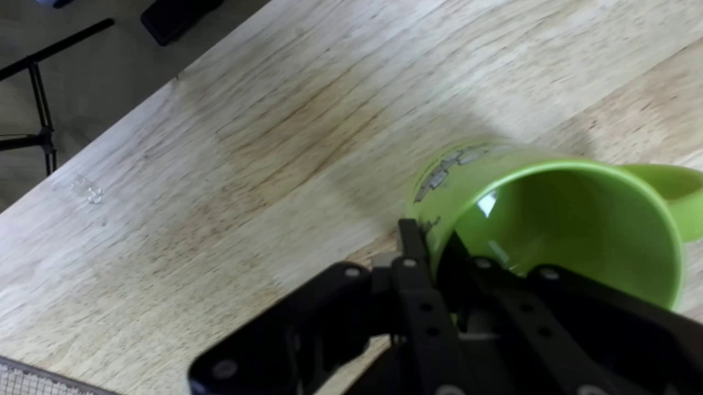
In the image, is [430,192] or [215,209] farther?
[215,209]

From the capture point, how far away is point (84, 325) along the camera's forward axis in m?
0.261

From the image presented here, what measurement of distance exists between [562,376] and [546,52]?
0.599 feet

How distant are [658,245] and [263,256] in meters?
0.191

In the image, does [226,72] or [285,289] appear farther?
[285,289]

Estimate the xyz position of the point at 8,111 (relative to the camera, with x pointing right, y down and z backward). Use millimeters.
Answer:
(-820, -209, -959)

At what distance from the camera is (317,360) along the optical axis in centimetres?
10.5

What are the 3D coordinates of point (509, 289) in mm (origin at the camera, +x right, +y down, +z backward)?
(41, 24, -107)

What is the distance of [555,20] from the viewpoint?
0.668 ft

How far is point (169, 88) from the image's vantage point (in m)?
0.221

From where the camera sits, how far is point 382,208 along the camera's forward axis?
0.232 meters

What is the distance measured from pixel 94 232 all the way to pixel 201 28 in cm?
77.5

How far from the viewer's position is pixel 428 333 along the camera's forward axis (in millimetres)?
89

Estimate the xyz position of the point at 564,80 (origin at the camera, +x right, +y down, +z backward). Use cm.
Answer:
(11.0, -6.2, -21.0)

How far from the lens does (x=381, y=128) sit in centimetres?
22.1

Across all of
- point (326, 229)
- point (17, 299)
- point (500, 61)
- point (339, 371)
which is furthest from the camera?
point (17, 299)

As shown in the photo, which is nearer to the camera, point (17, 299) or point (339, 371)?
point (339, 371)

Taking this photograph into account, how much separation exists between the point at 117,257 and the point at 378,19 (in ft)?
0.682

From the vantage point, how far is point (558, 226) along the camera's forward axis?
20.4 centimetres

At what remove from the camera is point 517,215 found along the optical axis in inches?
8.69

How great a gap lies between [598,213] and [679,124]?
0.094 m

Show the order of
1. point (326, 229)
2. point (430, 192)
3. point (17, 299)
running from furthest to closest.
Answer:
point (17, 299)
point (326, 229)
point (430, 192)

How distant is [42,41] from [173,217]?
3.194 feet
